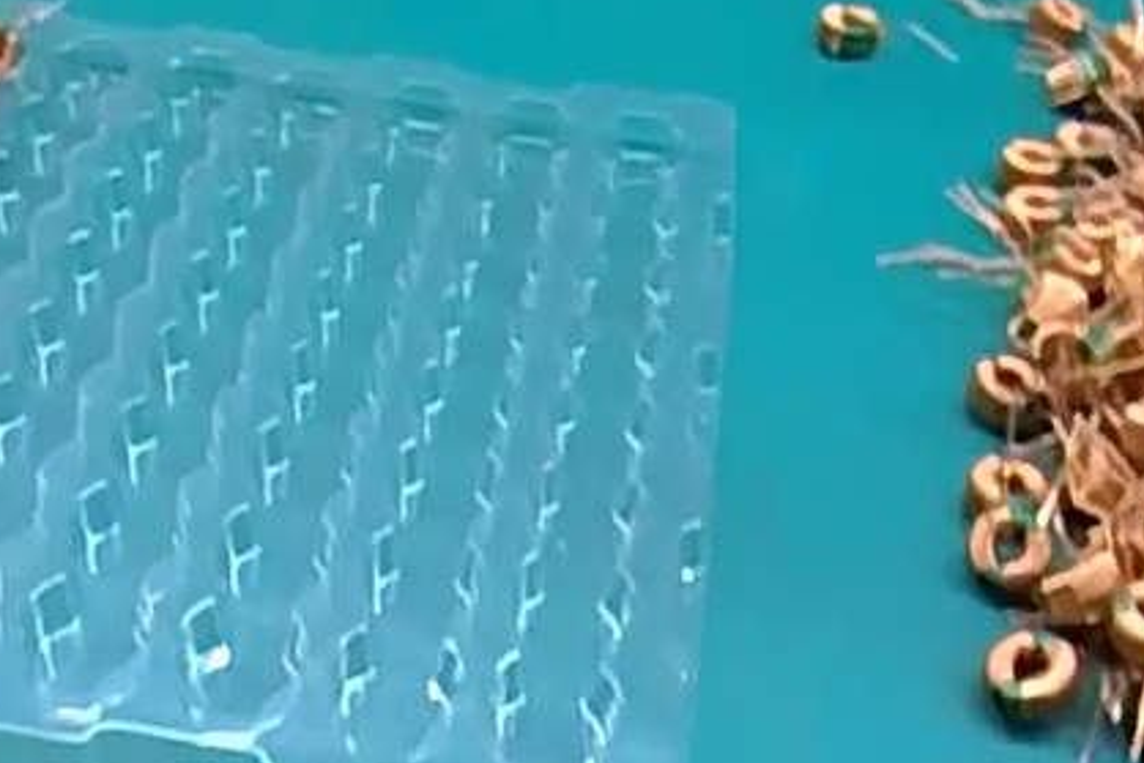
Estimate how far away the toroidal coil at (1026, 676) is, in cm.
40.4
